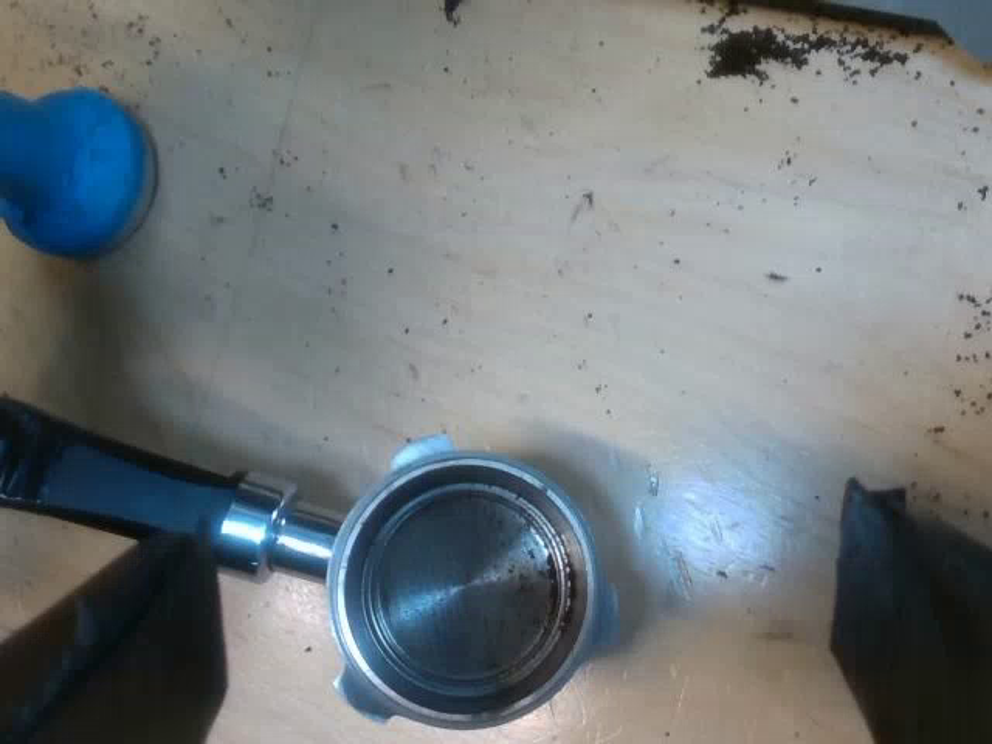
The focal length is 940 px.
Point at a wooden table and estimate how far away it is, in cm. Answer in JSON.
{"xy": [512, 264], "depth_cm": 25.4}
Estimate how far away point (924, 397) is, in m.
0.220
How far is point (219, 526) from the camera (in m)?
0.238
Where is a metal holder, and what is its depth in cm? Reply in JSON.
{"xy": [462, 608], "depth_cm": 23.9}
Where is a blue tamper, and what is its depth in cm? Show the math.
Location: (70, 168)
Edge pixels: (79, 89), (79, 258)
Span in pixels = 258 - 89 = 169 px
Real span ≈ 5.0 cm
Depth = focal length * real span / span in pixels = 940 * 5.0 / 169 = 27.8 cm
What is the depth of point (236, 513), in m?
0.239
